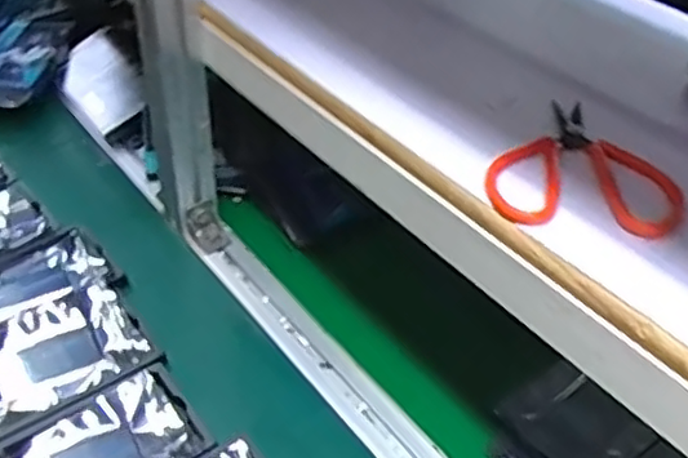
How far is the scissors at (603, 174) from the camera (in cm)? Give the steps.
Opposite edges: (551, 106), (685, 216)
True size parallel to the image plane ≈ 10.0 cm
Size in pixels = sqrt((685 - 551)^2 + (216 - 106)^2) = 173 px
Focal length ≈ 780 px
Distance = focal length * true size / size in pixels = 780 * 10.0 / 173 = 45.1 cm
